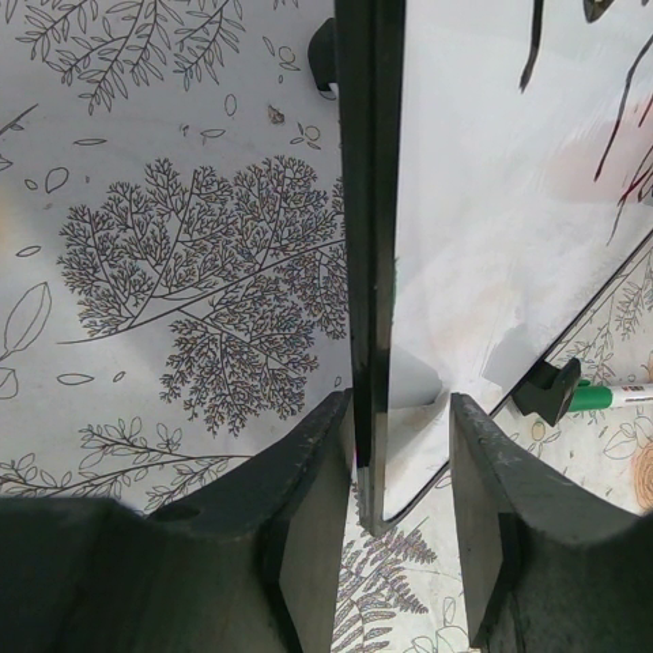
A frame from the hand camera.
The way the whiteboard located at (547,169) must go, vertically in the frame, to land at the marker located at (595,397) is down.
the marker located at (595,397) is the destination; in depth from the camera, the whiteboard located at (547,169) goes farther
The gripper backs away from the marker located at (595,397) by moving to the left.
Increasing the gripper's distance from the whiteboard located at (547,169) requires a lateral move to the left.
